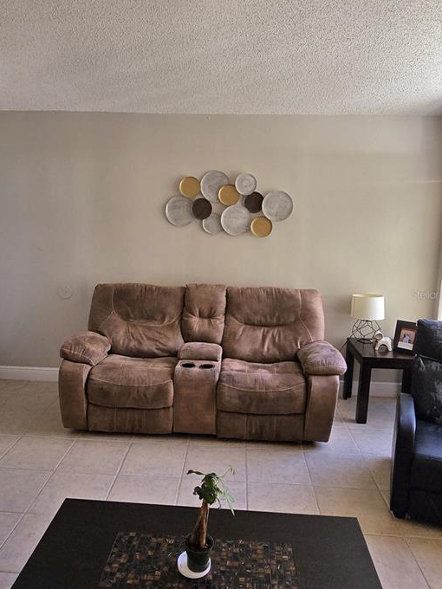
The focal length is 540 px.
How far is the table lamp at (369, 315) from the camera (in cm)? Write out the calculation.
Opposite edges: (369, 295), (369, 342)
Physical size ~ 38.1 cm
Apparent size = 342 - 295 = 47 px
Distance = focal length * physical size / apparent size = 540 * 38.1 / 47 = 437.7 cm
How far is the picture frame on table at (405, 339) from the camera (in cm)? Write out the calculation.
Opposite edges: (407, 321), (402, 353)
Physical size ~ 25.9 cm
Apparent size = sqrt((407 - 402)**2 + (353 - 321)**2) = 32 px
Distance = focal length * physical size / apparent size = 540 * 25.9 / 32 = 437.1 cm
